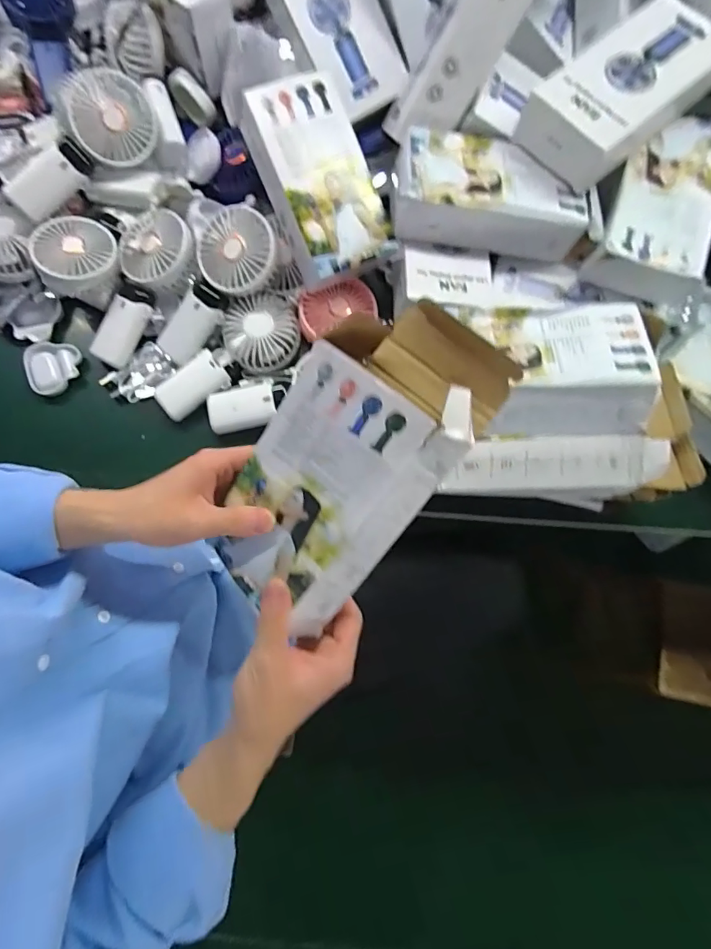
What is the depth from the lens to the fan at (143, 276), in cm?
57.8
